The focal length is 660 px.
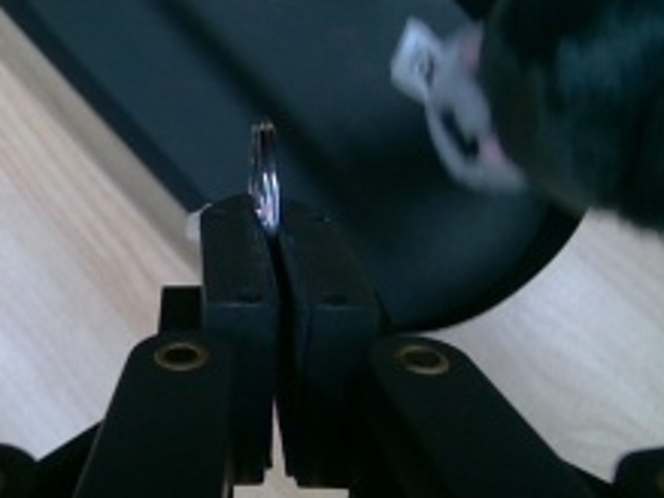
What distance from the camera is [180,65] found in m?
0.262

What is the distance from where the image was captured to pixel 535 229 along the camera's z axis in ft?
0.924

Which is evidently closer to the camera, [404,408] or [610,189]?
[404,408]

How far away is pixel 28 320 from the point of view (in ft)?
0.811

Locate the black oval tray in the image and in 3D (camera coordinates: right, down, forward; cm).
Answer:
(174,50), at (-6.5, -8.2, 26.2)

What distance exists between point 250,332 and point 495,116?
0.121 meters

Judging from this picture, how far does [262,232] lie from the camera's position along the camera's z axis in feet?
0.331

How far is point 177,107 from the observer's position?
261 millimetres

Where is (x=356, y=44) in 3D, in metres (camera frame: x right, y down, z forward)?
(0.009, -0.084, 0.275)

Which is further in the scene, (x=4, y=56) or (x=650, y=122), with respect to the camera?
(x=4, y=56)

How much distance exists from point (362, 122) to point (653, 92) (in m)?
0.139

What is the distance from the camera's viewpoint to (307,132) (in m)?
0.269

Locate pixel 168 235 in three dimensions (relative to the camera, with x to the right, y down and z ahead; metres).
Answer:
(-0.066, -0.005, 0.259)

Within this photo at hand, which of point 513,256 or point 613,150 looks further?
point 513,256

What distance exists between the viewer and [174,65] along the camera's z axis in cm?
26.2

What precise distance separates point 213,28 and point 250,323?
0.215 m

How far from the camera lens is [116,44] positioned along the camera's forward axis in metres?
0.259

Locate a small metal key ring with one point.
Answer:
(265, 180)

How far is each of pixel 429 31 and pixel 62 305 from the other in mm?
186
